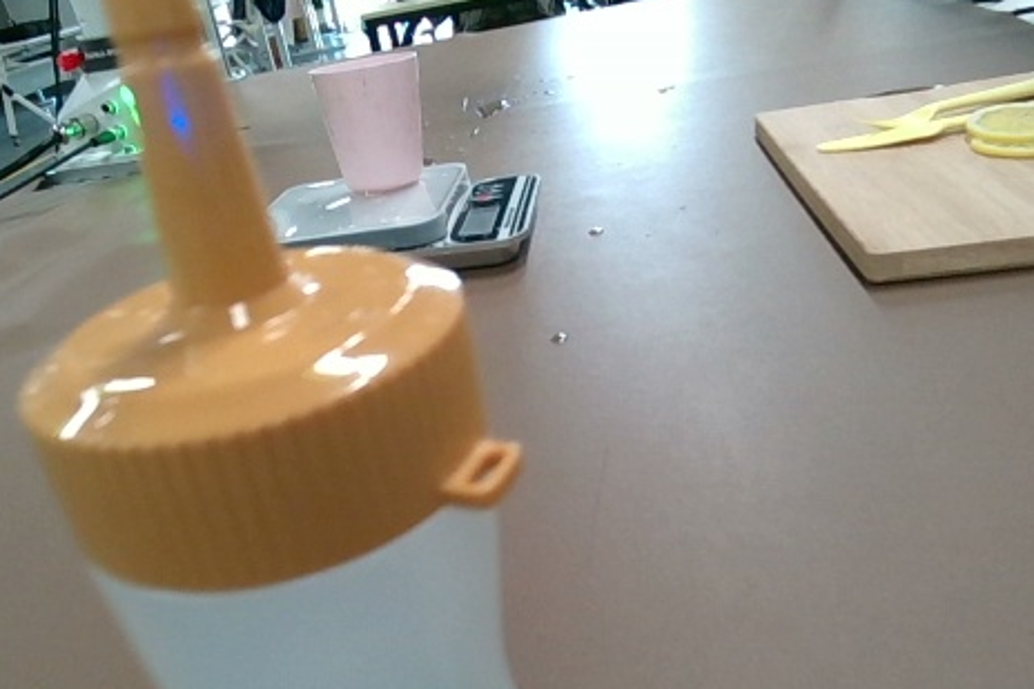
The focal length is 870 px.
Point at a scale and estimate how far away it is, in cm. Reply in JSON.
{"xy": [453, 221], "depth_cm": 58.1}
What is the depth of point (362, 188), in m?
0.62
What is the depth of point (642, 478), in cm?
33.3
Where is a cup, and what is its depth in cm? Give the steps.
Position in the image: (371, 99)
Edges: (361, 58), (385, 190)
Apparent span = sqrt((385 - 361)^2 + (190 - 58)^2) = 134 px
True span: about 9.0 cm
Distance from the camera = focal length * true span / apparent span = 870 * 9.0 / 134 = 58.4 cm
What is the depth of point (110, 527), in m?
0.09
